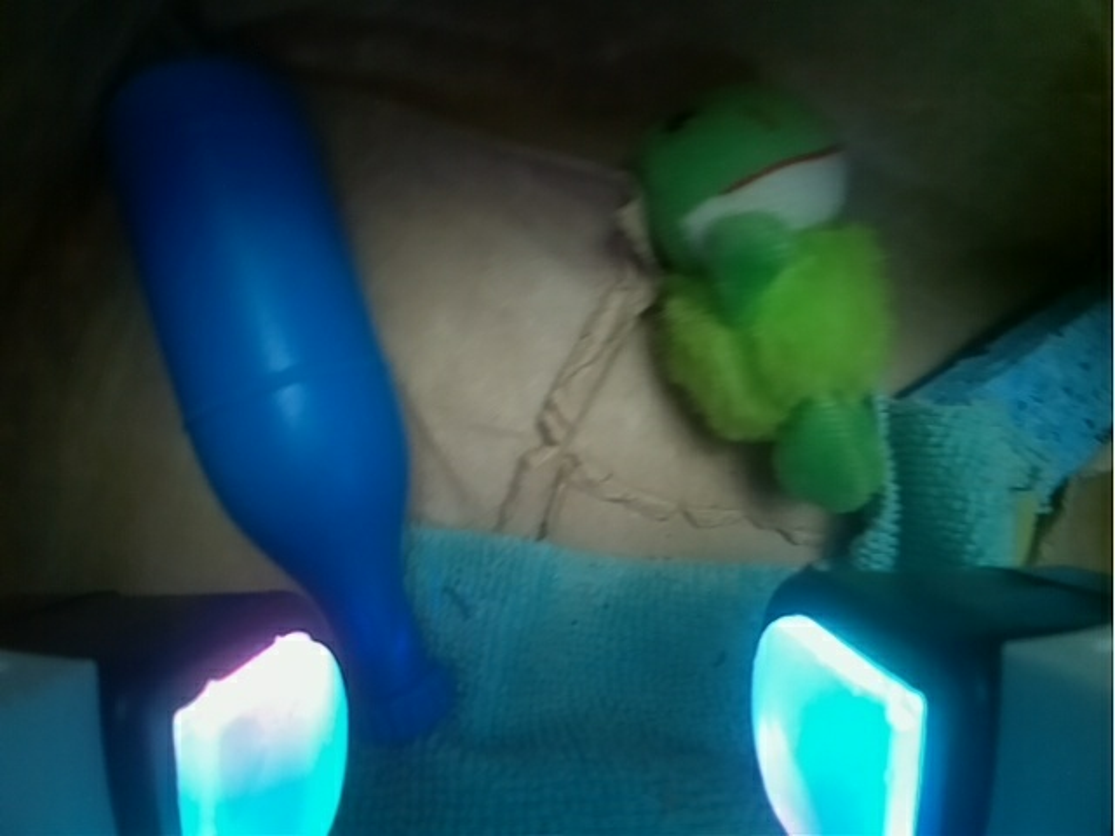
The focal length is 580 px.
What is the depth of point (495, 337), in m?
0.113
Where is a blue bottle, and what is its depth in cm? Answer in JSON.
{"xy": [281, 375], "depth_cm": 8.3}
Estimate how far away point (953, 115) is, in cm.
10.0
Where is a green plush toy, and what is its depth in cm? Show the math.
Pixel: (776, 321)
Edge pixels: (741, 89), (797, 495)
Apparent span = sqrt((797 - 741)^2 + (495 - 89)^2) = 410 px
Physical span: about 7.0 cm
Depth = focal length * physical span / apparent span = 580 * 7.0 / 410 = 9.9 cm
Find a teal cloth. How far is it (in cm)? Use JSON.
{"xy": [601, 721], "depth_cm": 9.7}
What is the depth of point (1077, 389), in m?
0.103
